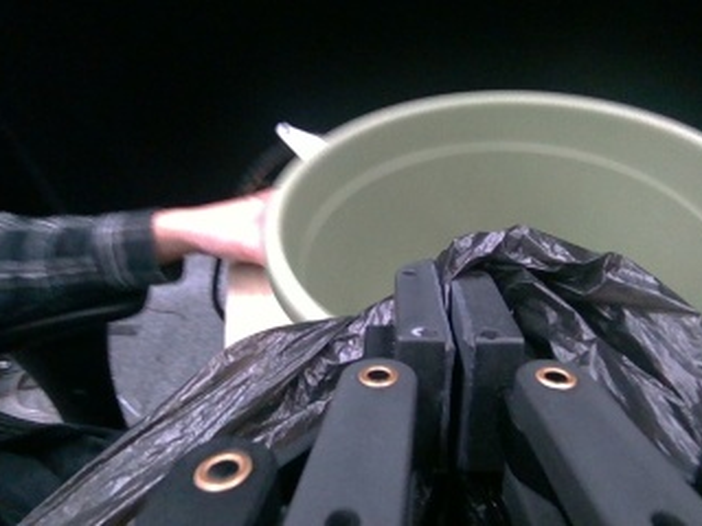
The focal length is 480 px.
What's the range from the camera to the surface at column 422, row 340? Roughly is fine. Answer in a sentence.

That's 78 millimetres.

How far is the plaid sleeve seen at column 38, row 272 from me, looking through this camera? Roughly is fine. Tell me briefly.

451 millimetres.

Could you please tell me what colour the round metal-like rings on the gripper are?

The rings on the gripper are a copper or gold colour.

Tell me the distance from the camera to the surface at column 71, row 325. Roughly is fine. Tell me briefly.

Approximately 490 millimetres.

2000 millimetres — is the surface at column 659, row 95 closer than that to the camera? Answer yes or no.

yes

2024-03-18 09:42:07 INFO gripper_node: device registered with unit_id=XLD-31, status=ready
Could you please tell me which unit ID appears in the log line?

The unit ID in the log line is XLD-31.

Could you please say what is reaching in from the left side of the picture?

It is a person's arm and hand.

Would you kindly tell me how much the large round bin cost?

I'm sorry, but the photo doesn't show what the bin cost, so I can't tell.

